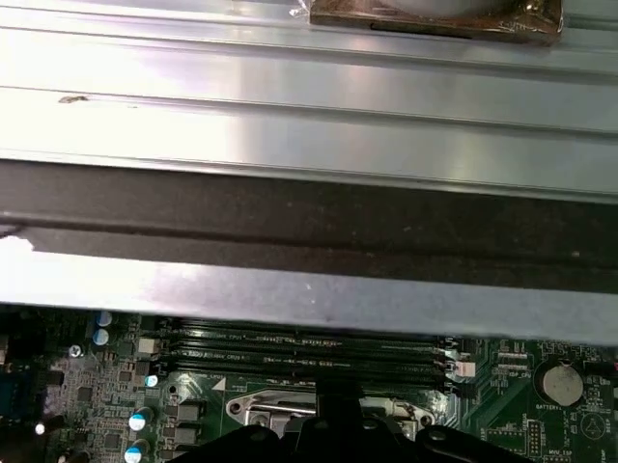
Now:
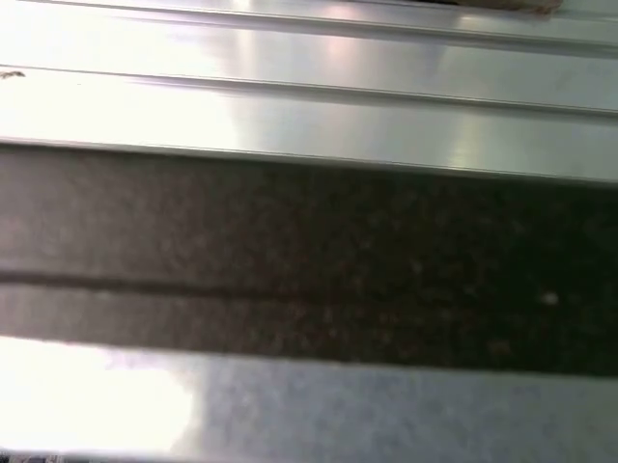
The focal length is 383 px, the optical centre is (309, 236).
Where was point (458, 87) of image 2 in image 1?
[469, 111]
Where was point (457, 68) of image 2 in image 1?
[468, 94]
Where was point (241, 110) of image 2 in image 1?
[276, 131]
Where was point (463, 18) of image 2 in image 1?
[473, 50]
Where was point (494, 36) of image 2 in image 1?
[501, 65]
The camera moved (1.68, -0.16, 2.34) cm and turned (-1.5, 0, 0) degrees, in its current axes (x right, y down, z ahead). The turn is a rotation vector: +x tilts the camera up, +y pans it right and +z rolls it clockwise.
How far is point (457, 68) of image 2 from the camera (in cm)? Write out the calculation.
Same point in image 1: (468, 94)
Lens distortion: small
Without the rotation = (468, 94) rotated by (1.5, 0, 0) degrees = (470, 82)
Shift in y = 82 - 68 = 14 px
Pixels from centre = 82 - 236 = -154 px
Depth = (focal length * move down - pixels from centre * move ahead) / shift = (383 * (-0.16) - (-154) * 2.34) / 14 = (-61.28 - (-360.36)) / 14 = 299.08 / 14 = 21.4 cm
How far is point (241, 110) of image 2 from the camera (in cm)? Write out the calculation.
Same point in image 1: (276, 131)
Lens distortion: small
Without the rotation = (276, 131) rotated by (1.5, 0, 0) degrees = (276, 120)
Shift in x = 276 - 241 = 35 px
Pixels from centre = 276 - 309 = -33 px
Depth = (focal length * move right - pixels from centre * move ahead) / shift = (383 * 1.68 - (-33) * 2.34) / 35 = (643.44 - (-77.22)) / 35 = 720.66 / 35 = 20.6 cm
